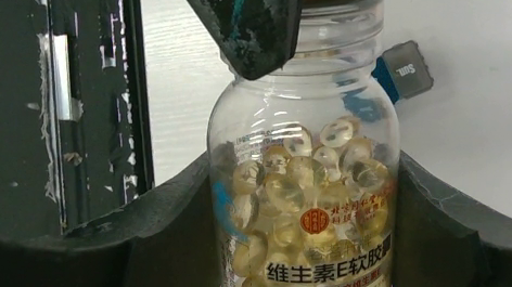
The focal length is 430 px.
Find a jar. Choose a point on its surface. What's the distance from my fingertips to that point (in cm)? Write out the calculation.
Where the fingertips would meet: at (307, 150), depth ≈ 14.9 cm
Jar: at (304, 138), depth ≈ 8.9 cm
Forward = object depth - fingertip depth = 8.9 - 14.9 = -6.0 cm
Right of the fingertips ≈ 0.0 cm
Down from the fingertips ≈ -0.9 cm
Distance = sqrt(forward^2 + right^2 + down^2) = sqrt((-6.0)^2 + 0.0^2 + (-0.9)^2) = 6.1 cm
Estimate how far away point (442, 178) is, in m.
0.325
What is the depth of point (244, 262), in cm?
10.0
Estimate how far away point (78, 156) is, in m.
0.332
